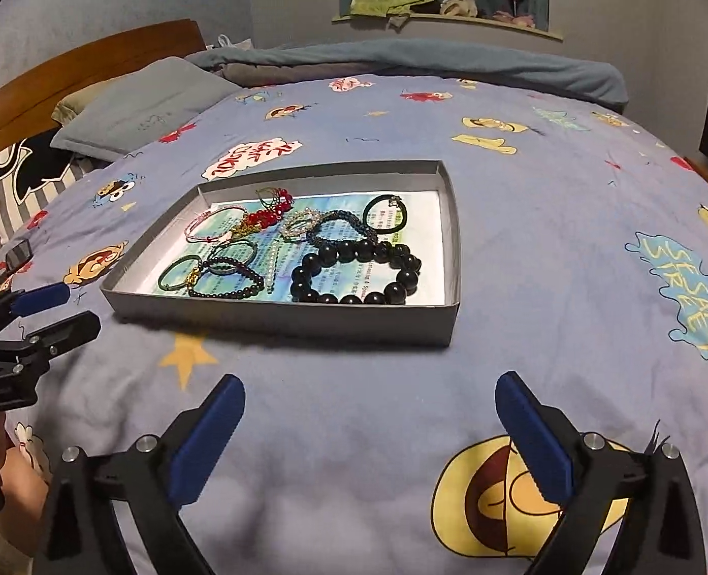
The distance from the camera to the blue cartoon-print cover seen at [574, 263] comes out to 8.1 inches.
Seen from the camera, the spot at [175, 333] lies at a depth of 8.3 inches.
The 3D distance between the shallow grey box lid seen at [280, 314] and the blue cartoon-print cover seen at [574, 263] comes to 8.8 inches.
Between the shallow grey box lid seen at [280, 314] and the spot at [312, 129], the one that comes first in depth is the shallow grey box lid seen at [280, 314].
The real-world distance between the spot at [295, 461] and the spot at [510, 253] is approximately 8.3 inches.
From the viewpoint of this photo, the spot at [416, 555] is 4.4 inches away.
